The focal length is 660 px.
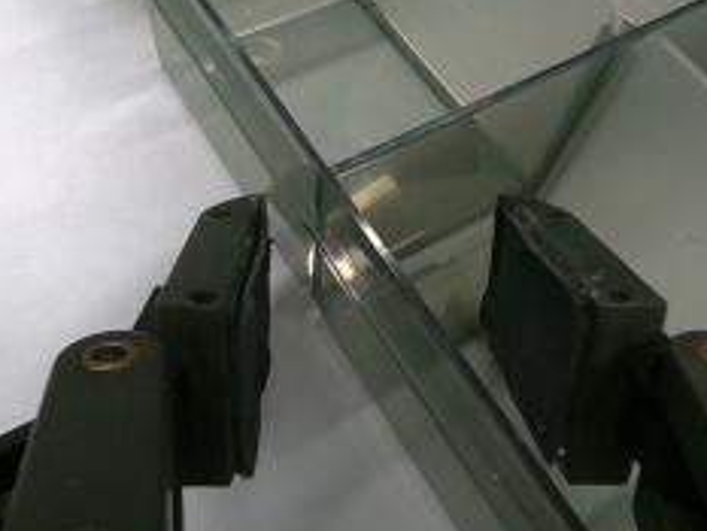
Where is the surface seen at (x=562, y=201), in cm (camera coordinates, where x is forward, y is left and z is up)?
(11.3, -3.6, 1.1)

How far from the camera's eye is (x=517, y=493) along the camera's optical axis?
0.063 metres

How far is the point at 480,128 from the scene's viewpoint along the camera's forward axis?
0.085 meters

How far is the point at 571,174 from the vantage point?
0.367 feet

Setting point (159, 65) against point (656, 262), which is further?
point (159, 65)

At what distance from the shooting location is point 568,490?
9.7 centimetres

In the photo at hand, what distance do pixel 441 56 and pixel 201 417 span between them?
0.293ft

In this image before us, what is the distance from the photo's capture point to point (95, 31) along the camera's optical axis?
137 millimetres

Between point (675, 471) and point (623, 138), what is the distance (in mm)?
55

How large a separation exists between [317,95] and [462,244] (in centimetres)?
4.3

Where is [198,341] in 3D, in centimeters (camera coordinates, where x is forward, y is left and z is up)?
(6.6, 1.6, -0.8)

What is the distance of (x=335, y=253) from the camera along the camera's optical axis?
7.6cm

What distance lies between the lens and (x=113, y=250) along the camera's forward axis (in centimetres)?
11.4

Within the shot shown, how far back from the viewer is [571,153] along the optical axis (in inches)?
4.27

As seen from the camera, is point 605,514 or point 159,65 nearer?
point 605,514

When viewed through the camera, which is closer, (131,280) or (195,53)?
(195,53)

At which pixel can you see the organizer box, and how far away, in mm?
(672, 192), 95 mm

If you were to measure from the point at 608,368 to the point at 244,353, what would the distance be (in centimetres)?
3.8
